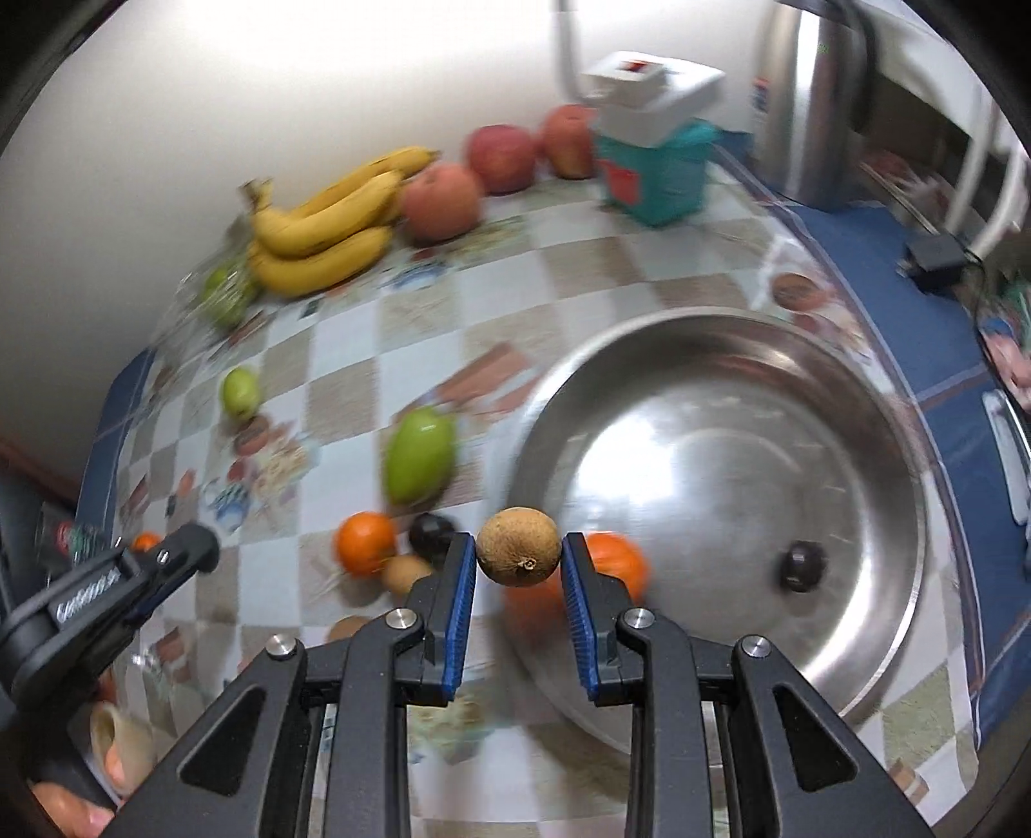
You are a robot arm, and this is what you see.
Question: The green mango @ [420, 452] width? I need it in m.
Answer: 0.037 m

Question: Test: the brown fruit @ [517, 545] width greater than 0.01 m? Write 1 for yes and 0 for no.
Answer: 1

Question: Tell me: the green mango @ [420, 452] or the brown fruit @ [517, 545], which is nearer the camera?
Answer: The brown fruit

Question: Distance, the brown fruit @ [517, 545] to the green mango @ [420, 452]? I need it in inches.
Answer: 4.0 in

